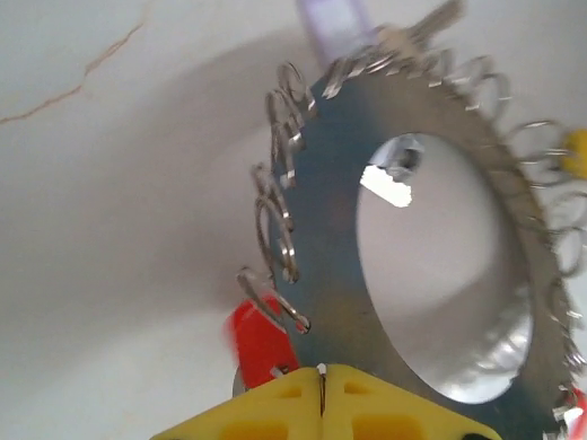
how far is it the point at x=560, y=412 to the point at x=233, y=367
Measure in inches.
Answer: 4.9 in
More than 13 in between the camera and the point at x=287, y=15? Return a boolean.
Answer: False
Tell me the distance from the camera to the point at x=294, y=313. Measure in inches.
Answer: 3.9 in
Estimate depth: the point at x=383, y=229. Measure in inches.
Answer: 6.7 in
If you measured straight from the point at x=287, y=15 to the point at x=383, y=229 with a ruler, what would you get? Measure in inches.
Answer: 3.5 in
